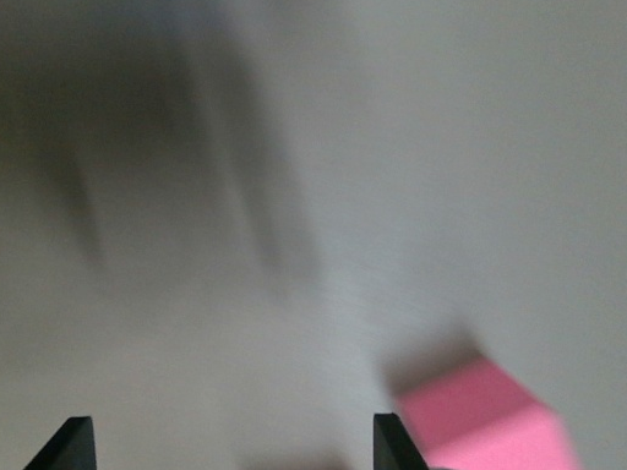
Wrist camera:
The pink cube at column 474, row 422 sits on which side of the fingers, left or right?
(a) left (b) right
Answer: b
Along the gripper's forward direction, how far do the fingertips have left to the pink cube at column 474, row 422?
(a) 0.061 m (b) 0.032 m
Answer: a
